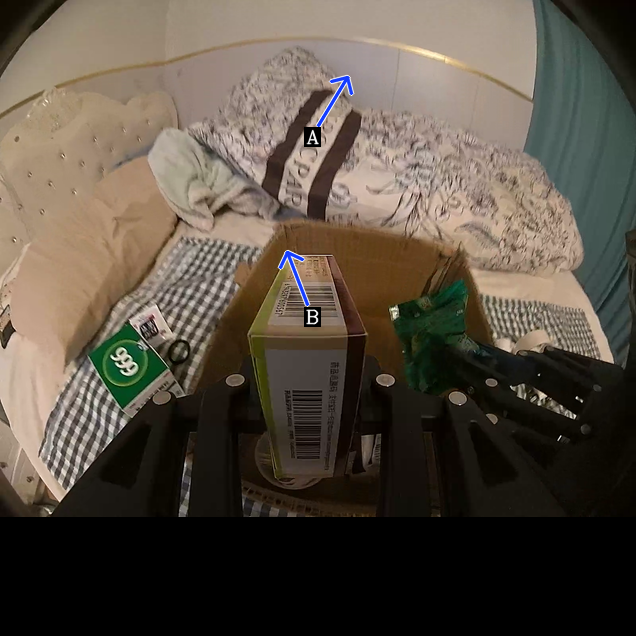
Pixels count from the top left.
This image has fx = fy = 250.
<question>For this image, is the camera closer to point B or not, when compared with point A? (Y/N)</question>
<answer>Y</answer>
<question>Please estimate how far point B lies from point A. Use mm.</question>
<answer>1049 millimeters</answer>
